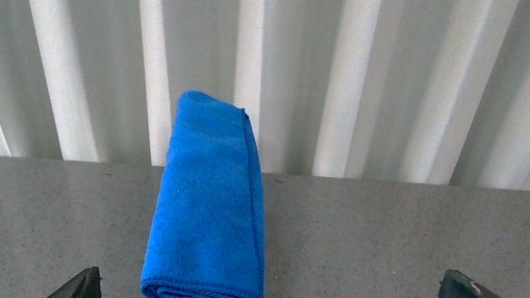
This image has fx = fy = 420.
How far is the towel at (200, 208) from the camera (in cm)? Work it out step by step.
Real span ≈ 9.3 cm
Endpoints: (158, 199), (263, 222)
Span in the image = √((263 - 158)² + (222 - 199)²) = 107 px
Depth = focal length × real span / span in the image = 420 × 9.3 / 107 = 36.5 cm
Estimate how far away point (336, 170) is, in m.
0.71
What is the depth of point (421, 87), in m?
0.66
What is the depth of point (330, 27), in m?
0.60
